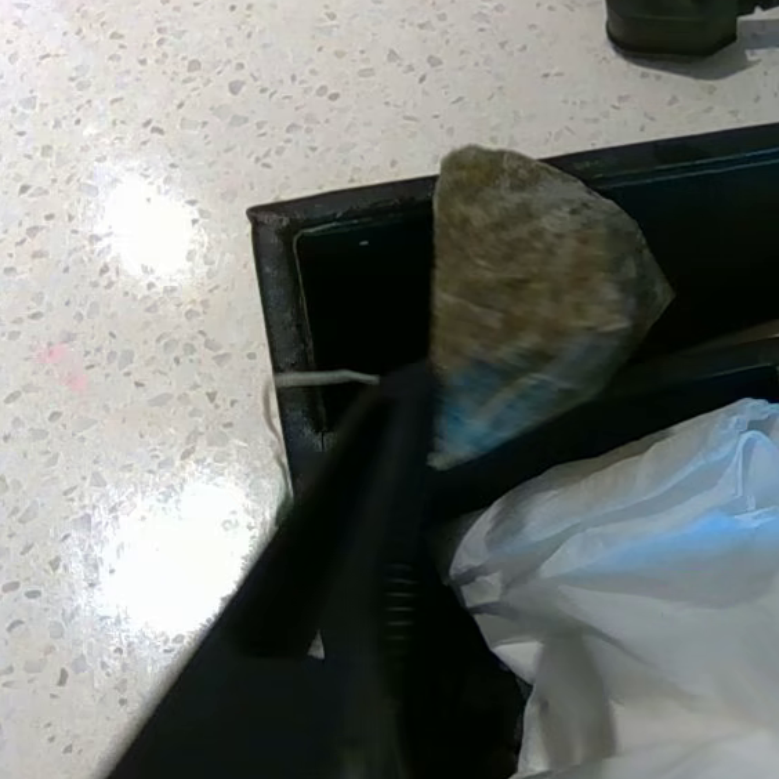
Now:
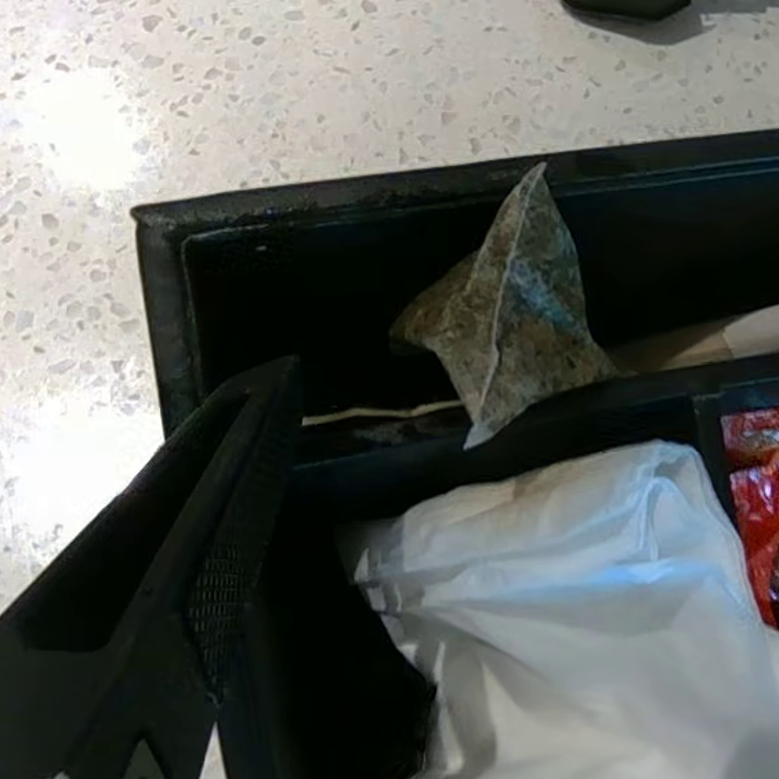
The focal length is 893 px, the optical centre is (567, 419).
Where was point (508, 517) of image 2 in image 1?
[605, 481]
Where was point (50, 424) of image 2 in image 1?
[150, 453]
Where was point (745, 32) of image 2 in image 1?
out of view
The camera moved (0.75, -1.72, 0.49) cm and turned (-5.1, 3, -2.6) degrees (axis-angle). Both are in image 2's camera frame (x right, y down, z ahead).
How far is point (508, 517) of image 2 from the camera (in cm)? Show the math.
Match in image 1: (605, 481)
Lens distortion: small
Without the rotation = (605, 481) rotated by (5.1, -3, 2.6) degrees = (557, 402)
Disparity in y = 402 - 517 = -115 px
Pixels from centre = 402 - 419 = -17 px
Depth = (focal length × move down - pixels from centre × move ahead) / disparity = (893 × (-1.72) - (-17) × 0.49) / (-115) = (-1535.96 - (-8.33)) / (-115) = -1527.63 / (-115) = 13.3 cm
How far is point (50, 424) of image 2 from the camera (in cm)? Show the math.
Match in image 1: (150, 453)
Lens distortion: small
Without the rotation = (150, 453) rotated by (5.1, -3, 2.6) degrees = (92, 353)
Disparity in y = 353 - 424 = -71 px
Pixels from centre = 353 - 419 = -66 px
Depth = (focal length × move down - pixels from centre × move ahead) / disparity = (893 × (-1.72) - (-66) × 0.49) / (-71) = (-1535.96 - (-32.34)) / (-71) = -1503.62 / (-71) = 21.2 cm
